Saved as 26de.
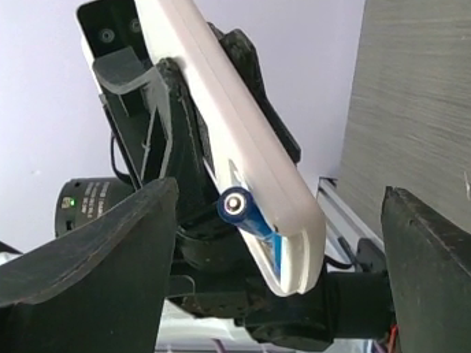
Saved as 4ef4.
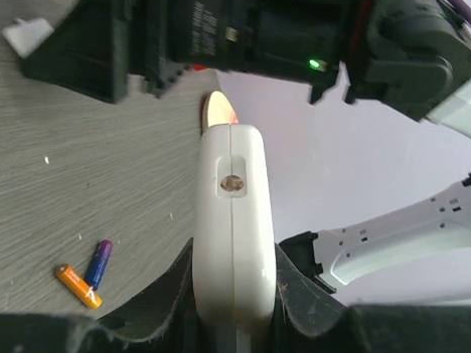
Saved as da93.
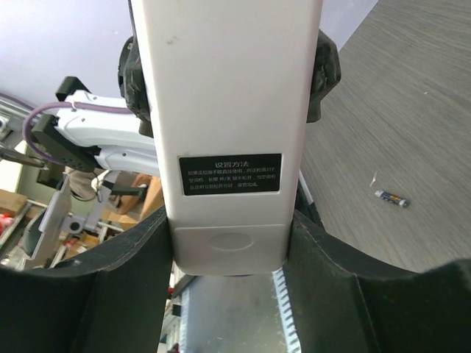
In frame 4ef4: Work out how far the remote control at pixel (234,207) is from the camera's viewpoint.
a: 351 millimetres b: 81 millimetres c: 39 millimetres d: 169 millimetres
b

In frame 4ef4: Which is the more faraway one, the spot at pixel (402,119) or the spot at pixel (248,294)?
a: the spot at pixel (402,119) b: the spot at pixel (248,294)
a

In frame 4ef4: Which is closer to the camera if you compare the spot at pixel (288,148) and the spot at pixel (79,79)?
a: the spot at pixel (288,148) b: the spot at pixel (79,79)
b

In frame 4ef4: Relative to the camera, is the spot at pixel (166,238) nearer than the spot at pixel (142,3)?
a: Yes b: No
b

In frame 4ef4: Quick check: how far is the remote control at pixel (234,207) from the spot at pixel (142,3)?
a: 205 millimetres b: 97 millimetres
a

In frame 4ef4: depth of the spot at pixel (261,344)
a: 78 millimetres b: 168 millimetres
a

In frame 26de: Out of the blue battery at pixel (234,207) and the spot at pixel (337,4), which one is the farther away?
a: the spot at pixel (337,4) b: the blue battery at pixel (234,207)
a

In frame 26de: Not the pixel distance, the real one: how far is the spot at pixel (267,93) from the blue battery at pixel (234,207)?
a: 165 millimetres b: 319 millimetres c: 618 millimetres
c

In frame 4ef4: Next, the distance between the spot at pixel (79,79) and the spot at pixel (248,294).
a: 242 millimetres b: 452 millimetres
a

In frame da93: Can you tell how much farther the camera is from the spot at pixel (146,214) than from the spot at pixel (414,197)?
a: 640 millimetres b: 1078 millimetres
a

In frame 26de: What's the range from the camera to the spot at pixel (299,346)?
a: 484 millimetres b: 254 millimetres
a

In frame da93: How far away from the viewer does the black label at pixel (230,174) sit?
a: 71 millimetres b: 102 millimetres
b

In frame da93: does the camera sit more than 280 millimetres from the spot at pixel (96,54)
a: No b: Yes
b

